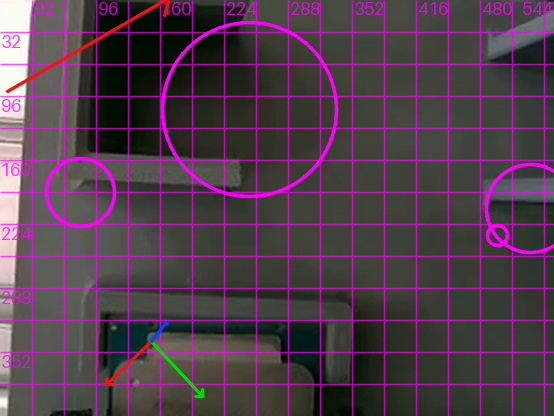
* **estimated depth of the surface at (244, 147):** 17.2 cm.
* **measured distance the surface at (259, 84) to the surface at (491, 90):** 5.5 cm.
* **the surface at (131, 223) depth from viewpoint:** 16.9 cm.
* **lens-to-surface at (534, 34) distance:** 15.8 cm.
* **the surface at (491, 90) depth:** 18.0 cm.
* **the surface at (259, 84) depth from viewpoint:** 17.2 cm.
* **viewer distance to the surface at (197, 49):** 17.0 cm.
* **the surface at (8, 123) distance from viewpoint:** 17.2 cm.
